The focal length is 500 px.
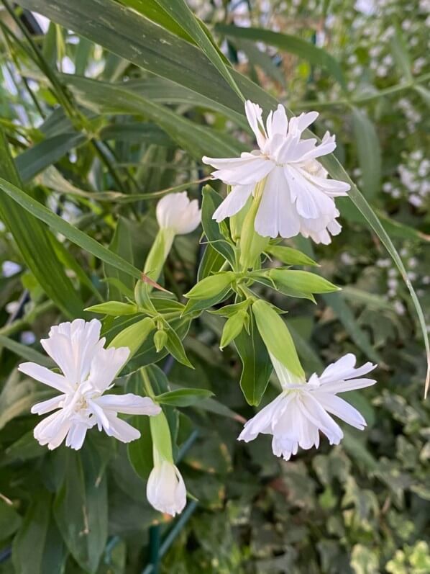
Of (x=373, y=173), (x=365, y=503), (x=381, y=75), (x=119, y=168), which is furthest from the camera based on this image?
(x=381, y=75)

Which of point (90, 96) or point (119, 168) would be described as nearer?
point (90, 96)

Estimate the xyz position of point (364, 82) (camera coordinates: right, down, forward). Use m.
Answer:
(0.21, -0.28, 0.69)

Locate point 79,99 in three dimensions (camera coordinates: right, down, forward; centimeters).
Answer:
(-9, -13, 34)

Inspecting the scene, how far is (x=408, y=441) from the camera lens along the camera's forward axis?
2.39ft

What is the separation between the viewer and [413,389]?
0.73m

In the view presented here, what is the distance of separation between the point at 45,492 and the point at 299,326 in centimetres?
31

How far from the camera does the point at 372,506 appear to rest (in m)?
0.67

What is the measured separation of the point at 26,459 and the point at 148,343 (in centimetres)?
25

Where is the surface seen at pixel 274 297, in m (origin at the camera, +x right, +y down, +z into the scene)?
(0.09, 0.02, 0.73)

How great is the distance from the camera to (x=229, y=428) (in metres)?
0.58

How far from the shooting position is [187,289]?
0.52 metres

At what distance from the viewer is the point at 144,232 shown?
0.37 metres

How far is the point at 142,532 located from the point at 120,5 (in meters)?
0.43

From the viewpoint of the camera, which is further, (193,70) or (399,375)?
(399,375)

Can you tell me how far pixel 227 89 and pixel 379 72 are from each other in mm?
689

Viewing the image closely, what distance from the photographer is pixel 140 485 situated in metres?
0.38

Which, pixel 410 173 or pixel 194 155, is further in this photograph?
pixel 410 173

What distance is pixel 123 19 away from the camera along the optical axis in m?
0.24

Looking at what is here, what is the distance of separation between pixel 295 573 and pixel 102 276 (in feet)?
1.58

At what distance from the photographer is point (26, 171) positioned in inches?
12.3

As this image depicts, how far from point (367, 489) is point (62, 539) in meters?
0.49

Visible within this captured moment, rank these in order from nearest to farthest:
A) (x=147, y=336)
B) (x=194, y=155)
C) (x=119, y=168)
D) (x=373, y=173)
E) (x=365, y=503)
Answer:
(x=147, y=336) < (x=194, y=155) < (x=119, y=168) < (x=373, y=173) < (x=365, y=503)
